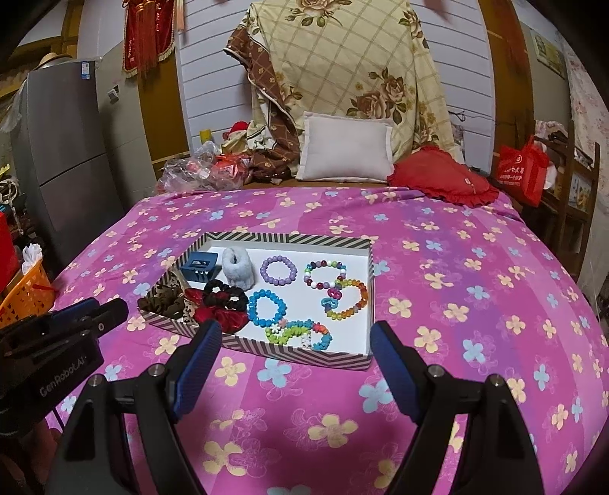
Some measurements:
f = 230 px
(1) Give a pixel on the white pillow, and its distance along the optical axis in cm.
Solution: (x=344, y=148), 88cm
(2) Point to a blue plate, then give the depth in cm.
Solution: I don't see any blue plate in this image.
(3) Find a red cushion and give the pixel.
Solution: (x=443, y=179)
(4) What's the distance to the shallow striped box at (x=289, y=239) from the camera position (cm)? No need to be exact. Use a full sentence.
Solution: From the lens, the shallow striped box at (x=289, y=239) is about 42cm away.
